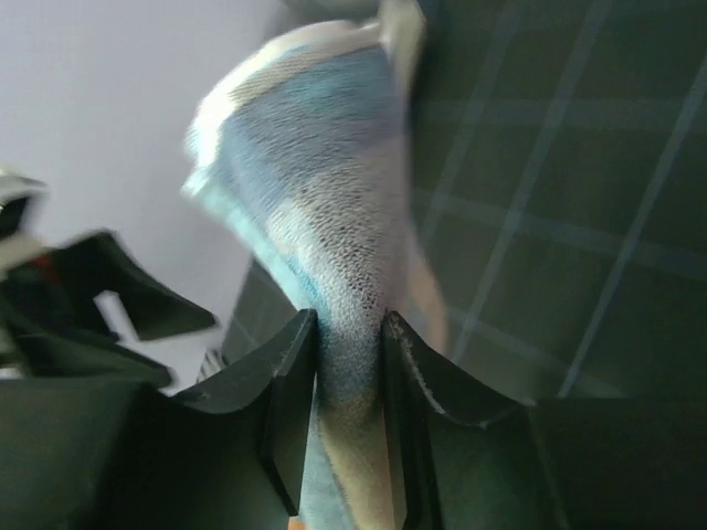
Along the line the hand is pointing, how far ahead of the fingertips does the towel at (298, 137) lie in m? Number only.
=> 0.038
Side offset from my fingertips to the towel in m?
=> left: 0.016
